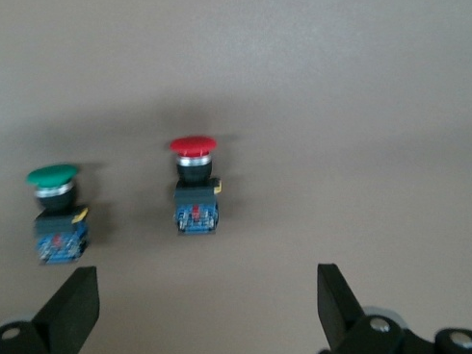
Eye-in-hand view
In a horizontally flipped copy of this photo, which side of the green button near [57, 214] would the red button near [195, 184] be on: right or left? Left
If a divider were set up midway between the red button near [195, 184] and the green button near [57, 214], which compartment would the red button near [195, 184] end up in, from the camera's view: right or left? Right
